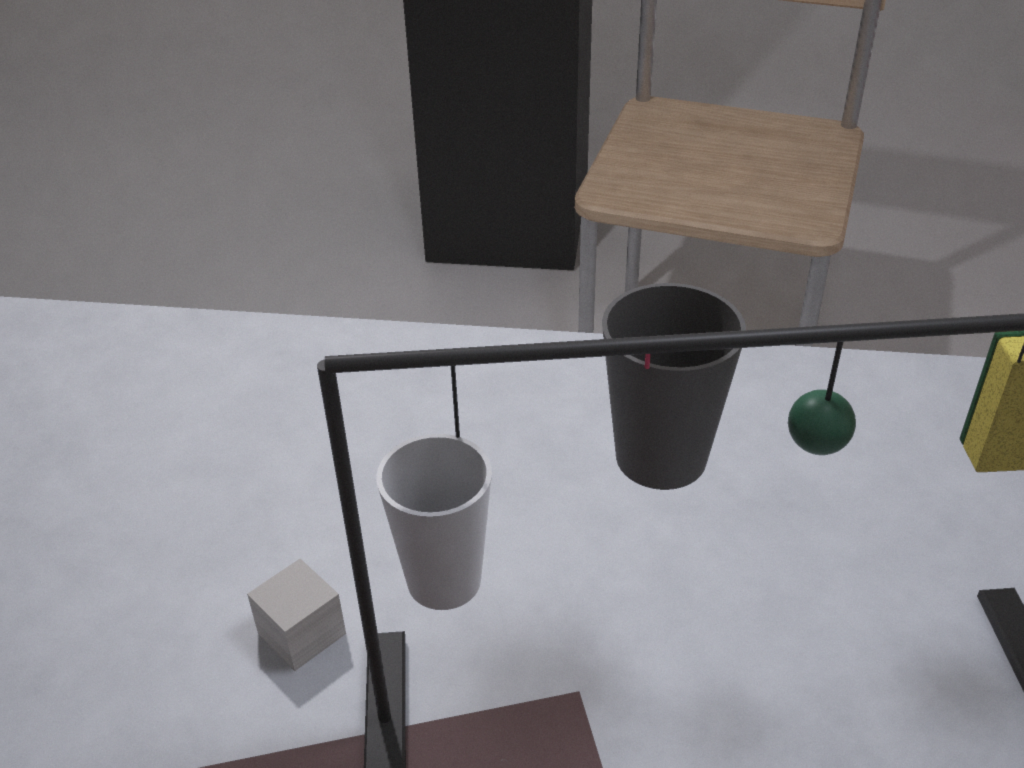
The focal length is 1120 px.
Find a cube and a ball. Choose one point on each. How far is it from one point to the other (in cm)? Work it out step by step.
Cube: pixel (297, 614), depth ≈ 87.3 cm
Ball: pixel (821, 422), depth ≈ 65.7 cm
Offset in the image plane ≈ 38.3 cm
Depth offset = 87.3 - 65.7 = 21.6 cm
Straight-line distance = √(offset in the image plane² + depth offset²) = √(38.3² + 21.6²) = 44.0 cm
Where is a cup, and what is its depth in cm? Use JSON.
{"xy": [664, 398], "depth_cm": 65.1}
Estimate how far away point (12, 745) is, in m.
0.849
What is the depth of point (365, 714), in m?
0.849
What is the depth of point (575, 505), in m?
1.025
